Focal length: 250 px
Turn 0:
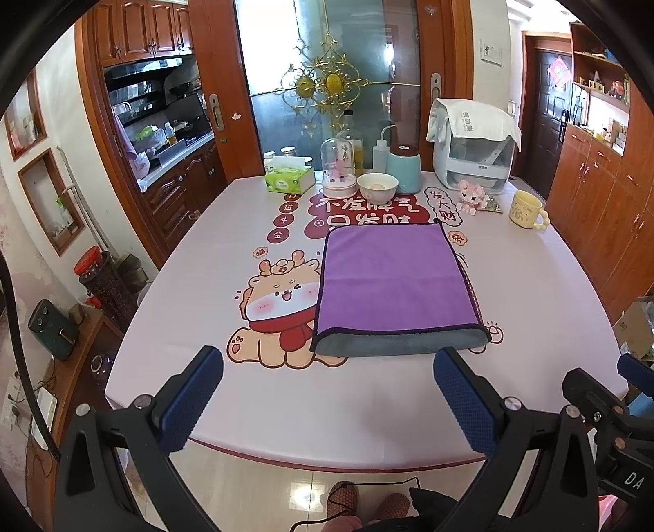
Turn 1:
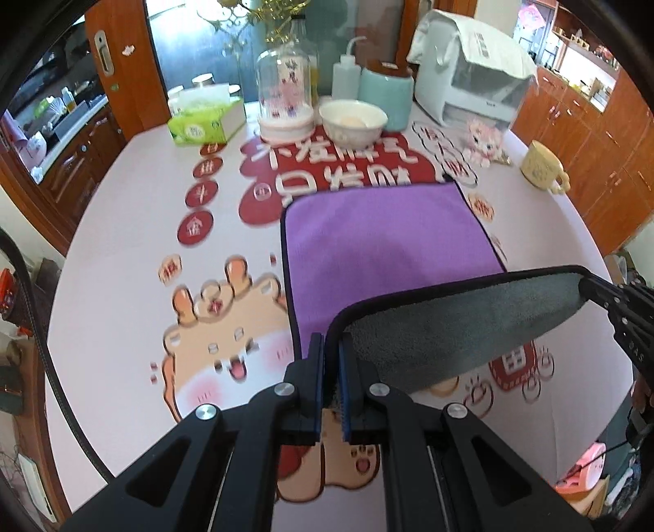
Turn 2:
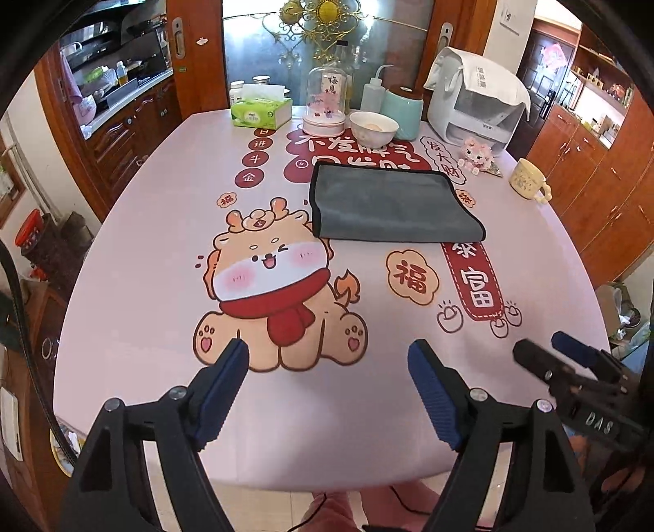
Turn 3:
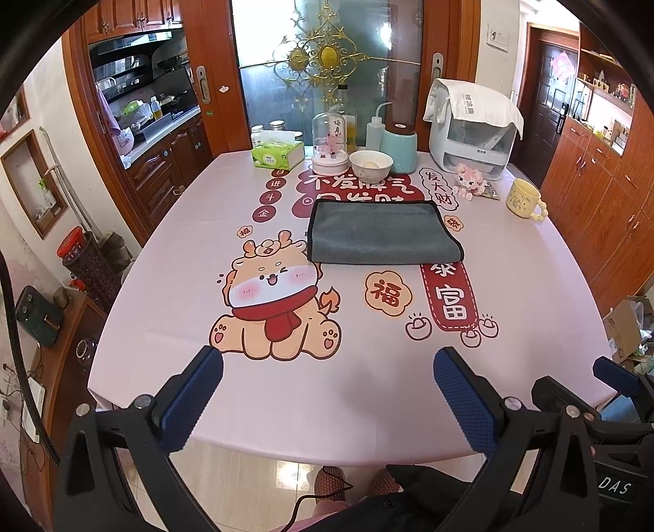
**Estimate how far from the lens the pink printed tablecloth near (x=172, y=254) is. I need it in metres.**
0.490 m.

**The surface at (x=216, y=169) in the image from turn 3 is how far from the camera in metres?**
0.734 m.

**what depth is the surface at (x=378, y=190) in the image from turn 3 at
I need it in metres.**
0.601 m.

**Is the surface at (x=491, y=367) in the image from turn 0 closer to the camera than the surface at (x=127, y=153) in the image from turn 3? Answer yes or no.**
Yes.

